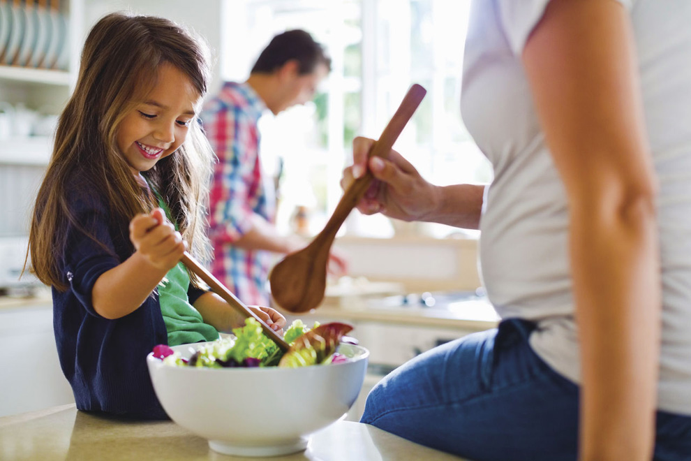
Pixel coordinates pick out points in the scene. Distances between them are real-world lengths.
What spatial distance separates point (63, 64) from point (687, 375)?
3235 mm

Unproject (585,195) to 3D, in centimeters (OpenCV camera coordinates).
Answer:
(17, -3, 50)

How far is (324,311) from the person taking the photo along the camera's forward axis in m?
2.60

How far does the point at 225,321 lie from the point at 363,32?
2.61m

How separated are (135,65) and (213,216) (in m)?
1.26

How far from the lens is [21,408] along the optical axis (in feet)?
8.95

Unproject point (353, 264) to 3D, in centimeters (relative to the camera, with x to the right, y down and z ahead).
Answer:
(4, 17, 342)

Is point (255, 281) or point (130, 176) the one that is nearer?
point (130, 176)

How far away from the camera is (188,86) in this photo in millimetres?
1105

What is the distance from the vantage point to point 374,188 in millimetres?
904

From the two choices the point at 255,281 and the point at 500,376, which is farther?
the point at 255,281

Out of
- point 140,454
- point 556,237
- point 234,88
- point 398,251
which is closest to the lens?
point 556,237

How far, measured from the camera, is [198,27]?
360 centimetres

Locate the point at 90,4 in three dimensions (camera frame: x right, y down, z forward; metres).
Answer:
(-1.36, -1.21, 3.72)

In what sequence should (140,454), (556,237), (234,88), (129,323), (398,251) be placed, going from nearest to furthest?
(556,237), (140,454), (129,323), (234,88), (398,251)

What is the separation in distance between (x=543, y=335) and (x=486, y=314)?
169 cm

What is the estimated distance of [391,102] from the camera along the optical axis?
351 cm

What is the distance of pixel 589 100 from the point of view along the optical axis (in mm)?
509

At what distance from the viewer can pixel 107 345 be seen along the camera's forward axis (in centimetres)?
94

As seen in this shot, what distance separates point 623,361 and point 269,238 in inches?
77.3

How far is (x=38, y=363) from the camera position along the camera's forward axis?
2.77 m

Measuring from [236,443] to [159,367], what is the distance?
0.11 m

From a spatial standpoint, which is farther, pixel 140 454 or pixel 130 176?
pixel 130 176
